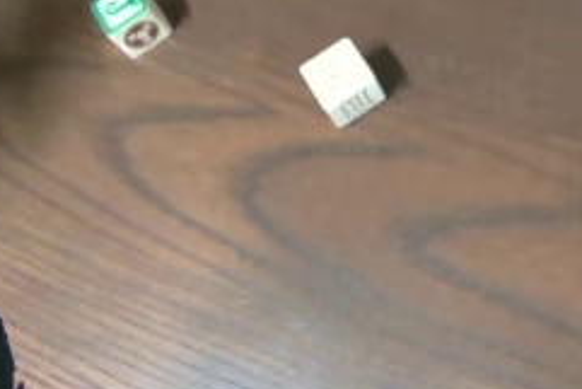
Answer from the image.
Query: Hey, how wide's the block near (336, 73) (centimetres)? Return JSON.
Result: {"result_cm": 3.1}
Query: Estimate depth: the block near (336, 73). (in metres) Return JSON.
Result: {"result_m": 0.407}
